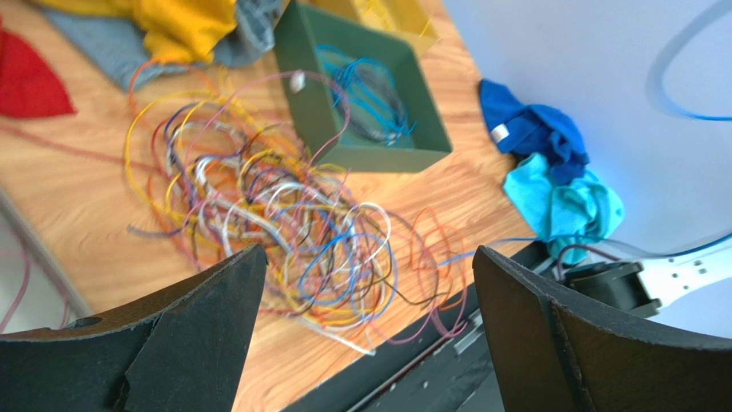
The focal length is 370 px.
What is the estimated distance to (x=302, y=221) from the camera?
0.356 m

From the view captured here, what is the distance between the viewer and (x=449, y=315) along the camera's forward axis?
0.454 meters

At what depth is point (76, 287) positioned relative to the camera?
0.243 metres

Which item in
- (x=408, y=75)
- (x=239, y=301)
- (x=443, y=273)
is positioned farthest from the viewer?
(x=408, y=75)

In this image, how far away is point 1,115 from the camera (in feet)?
0.820

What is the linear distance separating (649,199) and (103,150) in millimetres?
830

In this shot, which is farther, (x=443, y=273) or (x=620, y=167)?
(x=620, y=167)

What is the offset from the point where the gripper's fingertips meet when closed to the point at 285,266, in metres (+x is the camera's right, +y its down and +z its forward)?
(-0.075, 0.032, 0.181)

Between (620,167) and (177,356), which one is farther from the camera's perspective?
(620,167)

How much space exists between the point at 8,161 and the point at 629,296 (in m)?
0.604

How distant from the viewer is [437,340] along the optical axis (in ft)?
1.390

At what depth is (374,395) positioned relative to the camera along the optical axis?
0.350 m

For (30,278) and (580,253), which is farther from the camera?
(580,253)

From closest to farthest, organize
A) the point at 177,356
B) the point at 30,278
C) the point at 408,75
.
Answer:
the point at 177,356 < the point at 30,278 < the point at 408,75

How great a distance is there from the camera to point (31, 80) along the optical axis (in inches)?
10.32

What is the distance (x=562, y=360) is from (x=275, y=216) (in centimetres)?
27.9

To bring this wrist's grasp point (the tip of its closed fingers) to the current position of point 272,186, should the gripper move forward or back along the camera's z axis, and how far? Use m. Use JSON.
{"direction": "forward", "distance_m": 0.184}

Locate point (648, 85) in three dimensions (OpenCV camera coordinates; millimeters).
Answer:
(497, -222, 658)

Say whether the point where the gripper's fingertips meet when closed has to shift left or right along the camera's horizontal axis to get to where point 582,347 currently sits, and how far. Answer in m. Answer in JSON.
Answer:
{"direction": "right", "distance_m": 0.043}

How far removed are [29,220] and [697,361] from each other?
1.077ft

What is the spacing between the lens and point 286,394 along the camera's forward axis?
0.976ft

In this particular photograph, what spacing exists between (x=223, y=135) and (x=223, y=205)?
0.093 metres

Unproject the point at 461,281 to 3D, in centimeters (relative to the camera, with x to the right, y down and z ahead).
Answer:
(11.9, 9.4, 49.0)

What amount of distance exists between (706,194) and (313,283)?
699 mm

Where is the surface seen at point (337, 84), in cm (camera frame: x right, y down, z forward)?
(-4.3, -16.0, 47.5)

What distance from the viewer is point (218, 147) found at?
345 mm

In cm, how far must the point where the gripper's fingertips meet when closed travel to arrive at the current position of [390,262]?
27.7
